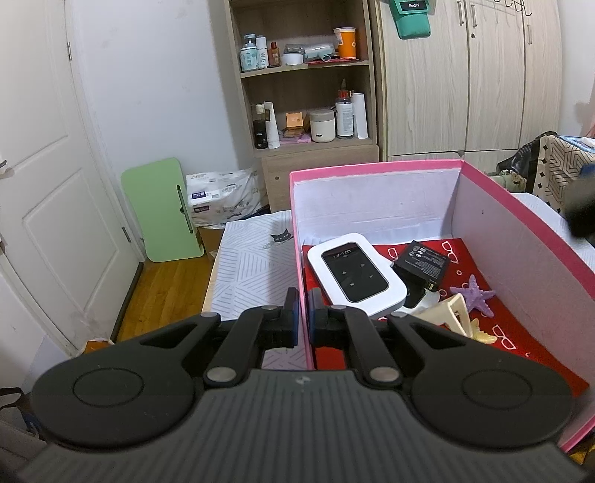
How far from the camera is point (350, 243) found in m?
0.250

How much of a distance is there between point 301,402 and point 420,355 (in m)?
0.035

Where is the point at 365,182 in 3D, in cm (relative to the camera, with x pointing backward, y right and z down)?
(-27.8, 6.5, -4.9)

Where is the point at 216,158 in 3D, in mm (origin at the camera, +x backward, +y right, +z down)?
(-1268, -414, -347)

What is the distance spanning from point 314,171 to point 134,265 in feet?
4.834

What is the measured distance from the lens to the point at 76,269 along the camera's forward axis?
87.8 cm

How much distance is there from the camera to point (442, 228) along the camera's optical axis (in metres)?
0.315

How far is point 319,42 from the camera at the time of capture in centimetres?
97.8

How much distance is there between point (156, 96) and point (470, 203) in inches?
51.89

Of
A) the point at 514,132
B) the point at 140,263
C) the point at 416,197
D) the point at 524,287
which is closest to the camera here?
the point at 524,287

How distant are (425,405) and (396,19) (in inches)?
39.74

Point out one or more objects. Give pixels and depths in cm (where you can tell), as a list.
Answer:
- teal pouch [412, 16]: 66.0 cm
- pink box [372, 168]: 27.1 cm
- wooden shelf [305, 67]: 82.4 cm
- white pocket router [355, 275]: 21.7 cm
- white striped bed cover [249, 267]: 31.0 cm
- white door [40, 178]

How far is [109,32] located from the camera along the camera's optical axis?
818 mm

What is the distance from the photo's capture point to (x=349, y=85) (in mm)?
1075

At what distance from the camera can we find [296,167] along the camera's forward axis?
1.003 metres

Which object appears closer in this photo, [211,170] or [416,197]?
[416,197]

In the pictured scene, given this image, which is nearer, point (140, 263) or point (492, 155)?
point (492, 155)

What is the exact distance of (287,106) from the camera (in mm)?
1126
